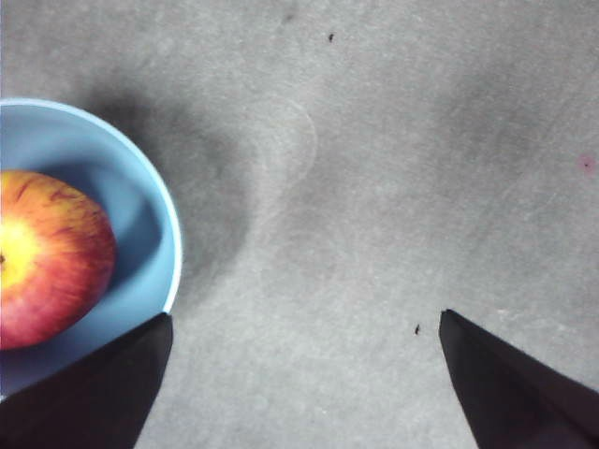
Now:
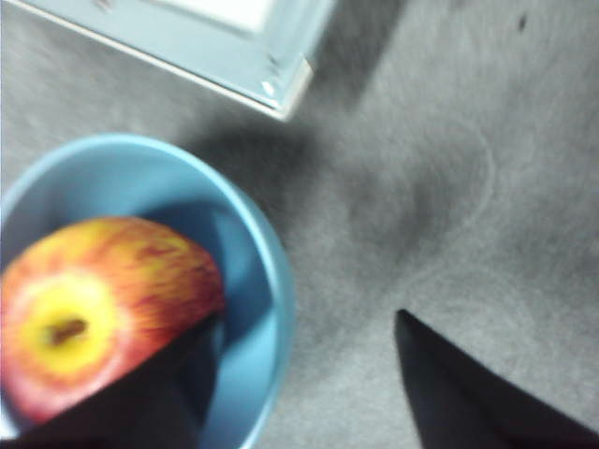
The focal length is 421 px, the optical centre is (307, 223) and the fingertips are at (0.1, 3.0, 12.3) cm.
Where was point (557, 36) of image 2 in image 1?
[352, 49]
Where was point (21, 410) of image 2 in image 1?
out of view
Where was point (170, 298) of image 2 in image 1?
[80, 231]
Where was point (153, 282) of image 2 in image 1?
[66, 217]
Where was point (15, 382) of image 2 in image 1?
out of view
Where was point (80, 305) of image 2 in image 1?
[5, 236]
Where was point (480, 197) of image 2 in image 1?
[309, 158]
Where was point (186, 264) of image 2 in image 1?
[88, 208]
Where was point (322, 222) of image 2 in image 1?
[195, 179]
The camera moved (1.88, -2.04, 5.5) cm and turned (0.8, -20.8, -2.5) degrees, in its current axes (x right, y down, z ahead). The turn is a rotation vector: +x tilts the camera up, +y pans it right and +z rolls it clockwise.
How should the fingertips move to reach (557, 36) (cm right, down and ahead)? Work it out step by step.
Same point in image 1: (352, 49)
Lens distortion: small
Without the rotation = (352, 49) rotated by (-0.8, 20.8, 2.5) degrees = (529, 42)
Shift in x = 529 - 557 = -28 px
Pixels from centre = 529 - 307 = 222 px
Depth = (focal length · move right - pixels from centre · move ahead) / shift = (421 · 1.88 - 222 · 5.5) / (-28) = (791.48 - 1221) / (-28) = -429.52 / (-28) = 15.3 cm
Right of the camera = (x - centre x) · depth / focal length = (557 - 307) · 15.3 / 421 = 9.1 cm
Down from the camera = (y - centre y) · depth / focal length = (36 - 223) · 15.3 / 421 = -6.8 cm
Offset = (right, down, depth) - fingertips = (9.1, -6.8, 15.3) - (0.1, 3.0, 12.3) = (9.0, -9.8, 3.0) cm
Between the fingers? no
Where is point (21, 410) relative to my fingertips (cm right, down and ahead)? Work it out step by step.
Same point in image 1: out of view, so can't triangulate
Depth by eye ≈ 12.8 cm
Right of the camera = (x - centre x) · depth / focal length = (21 - 307) · 12.8 / 421 = -8.7 cm
Down from the camera = (y - centre y) · depth / focal length = (410 - 223) · 12.8 / 421 = 5.7 cm
Offset = (right, down, depth) - fingertips = (-8.7, 5.7, 12.8) - (0.1, 3.0, 12.3) = (-8.8, 2.7, 0.5) cm
Between the fingers? no
